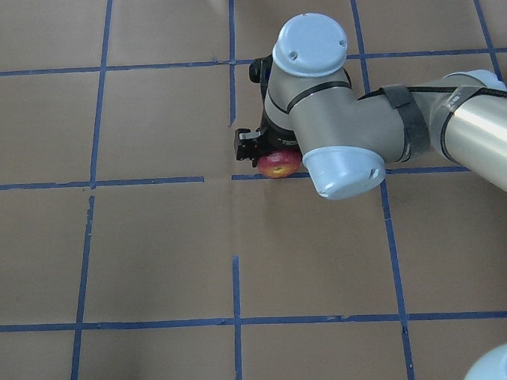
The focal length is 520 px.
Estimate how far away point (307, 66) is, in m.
0.54
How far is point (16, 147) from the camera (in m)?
0.94
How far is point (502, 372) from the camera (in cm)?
21.7
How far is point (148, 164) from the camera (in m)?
0.90
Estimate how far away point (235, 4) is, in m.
1.04
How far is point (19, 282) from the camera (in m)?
0.83
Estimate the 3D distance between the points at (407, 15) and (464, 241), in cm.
45.4
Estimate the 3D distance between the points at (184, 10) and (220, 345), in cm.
64.7
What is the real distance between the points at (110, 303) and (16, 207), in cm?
24.1
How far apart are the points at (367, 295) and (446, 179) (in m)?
0.24
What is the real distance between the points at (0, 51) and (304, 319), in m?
0.77
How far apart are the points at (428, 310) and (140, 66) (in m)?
0.65
